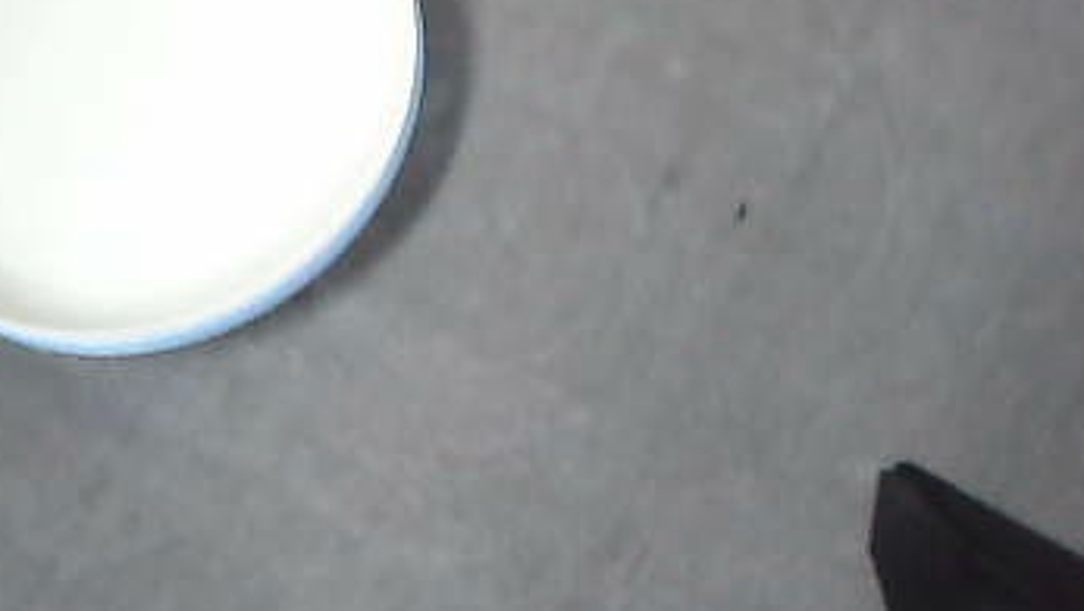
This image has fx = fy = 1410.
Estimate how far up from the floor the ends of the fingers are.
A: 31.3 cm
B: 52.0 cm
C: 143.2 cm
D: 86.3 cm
A: 31.3 cm
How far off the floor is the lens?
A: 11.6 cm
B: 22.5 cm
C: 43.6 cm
C: 43.6 cm
